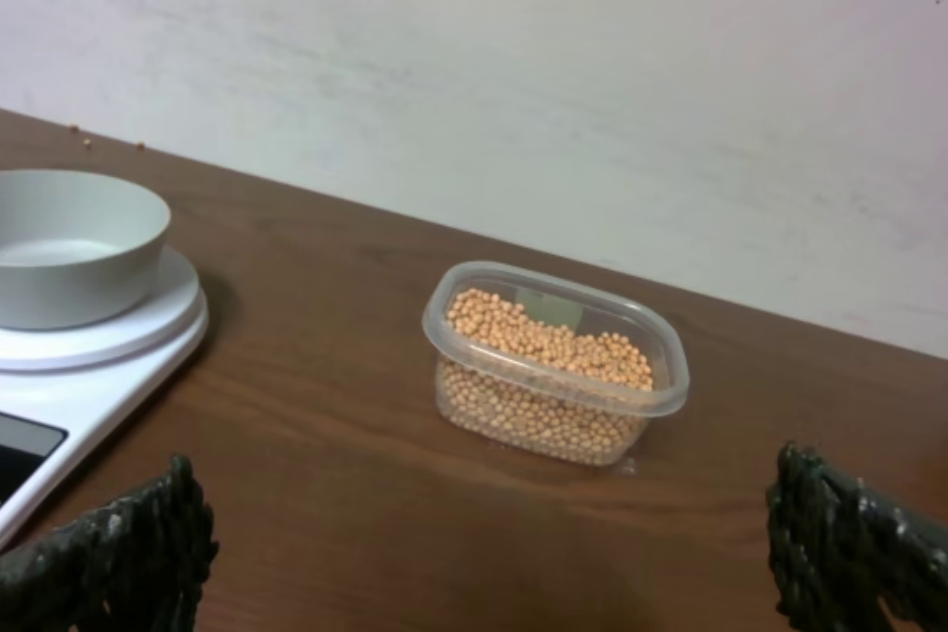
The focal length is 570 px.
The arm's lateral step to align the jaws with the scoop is 0.27 meters left.
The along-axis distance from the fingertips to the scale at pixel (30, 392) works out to 0.16 meters.
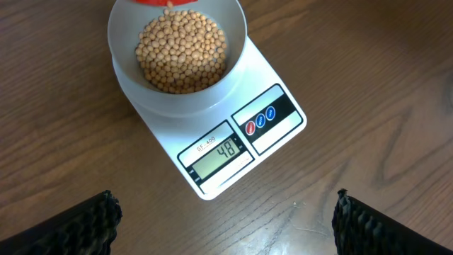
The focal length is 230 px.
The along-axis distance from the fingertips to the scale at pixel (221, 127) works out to 0.16 meters.
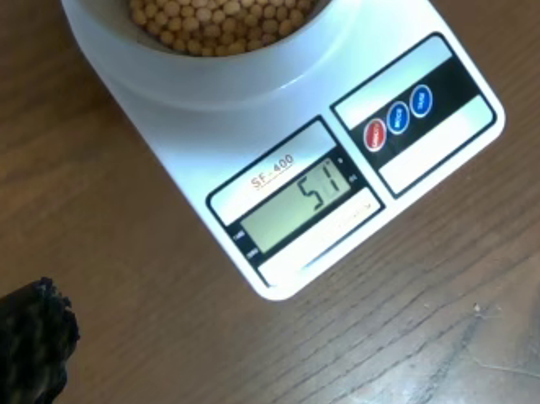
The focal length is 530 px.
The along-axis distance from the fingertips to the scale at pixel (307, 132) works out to 0.16 meters.
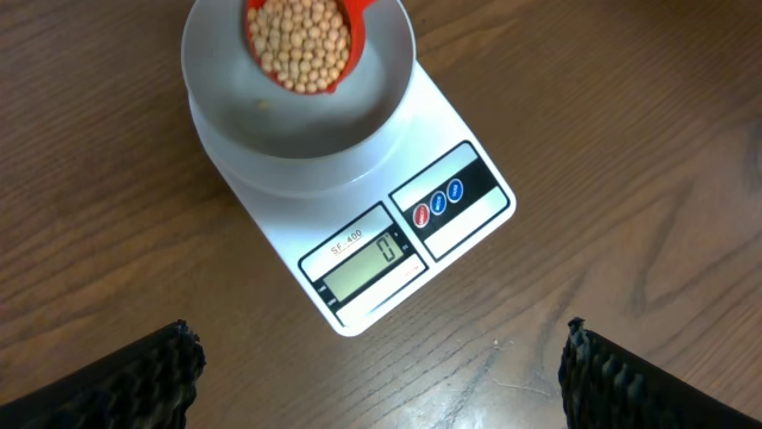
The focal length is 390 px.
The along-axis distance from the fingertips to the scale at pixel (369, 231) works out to 0.15 meters.
